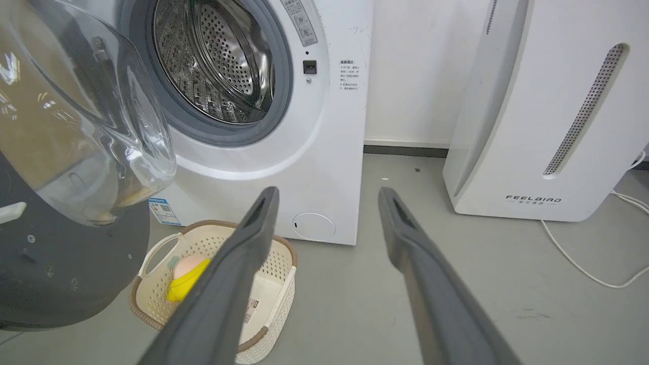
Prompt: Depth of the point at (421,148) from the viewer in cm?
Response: approx. 101.8 centimeters

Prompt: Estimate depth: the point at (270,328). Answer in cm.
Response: approx. 41.6 centimeters

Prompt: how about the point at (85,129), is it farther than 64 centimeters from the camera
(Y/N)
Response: N

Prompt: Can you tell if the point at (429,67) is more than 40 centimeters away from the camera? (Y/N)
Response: Y

